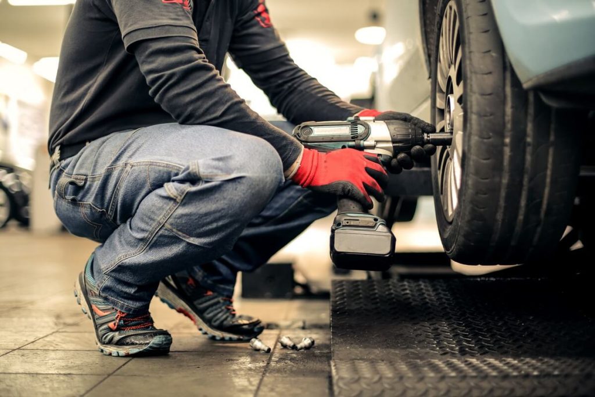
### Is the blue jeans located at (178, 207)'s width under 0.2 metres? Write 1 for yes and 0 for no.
0

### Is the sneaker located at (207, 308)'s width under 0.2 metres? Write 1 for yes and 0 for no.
1

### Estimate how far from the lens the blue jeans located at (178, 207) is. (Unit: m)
About 1.649 metres.

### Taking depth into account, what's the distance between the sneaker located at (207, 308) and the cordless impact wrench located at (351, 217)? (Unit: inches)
About 17.9 inches.

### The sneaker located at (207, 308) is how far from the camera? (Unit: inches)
About 75.7 inches.

